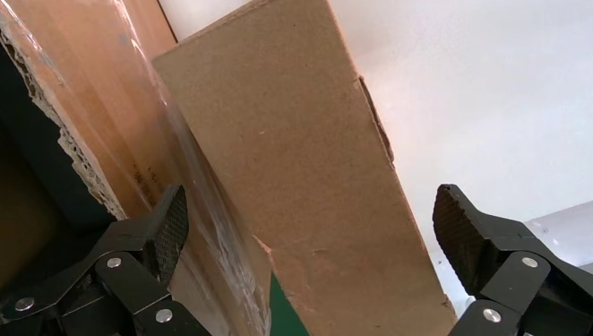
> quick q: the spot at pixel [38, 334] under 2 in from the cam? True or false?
False
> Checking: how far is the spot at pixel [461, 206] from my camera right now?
5.4 in or so.
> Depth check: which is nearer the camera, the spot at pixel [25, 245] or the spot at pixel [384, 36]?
The spot at pixel [384, 36], by the look of it.
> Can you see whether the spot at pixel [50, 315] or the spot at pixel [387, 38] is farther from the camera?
My answer is the spot at pixel [387, 38].
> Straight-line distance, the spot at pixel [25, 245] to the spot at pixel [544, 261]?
I'd say 20.4 in.
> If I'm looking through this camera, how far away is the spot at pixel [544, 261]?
Around 4.2 in.
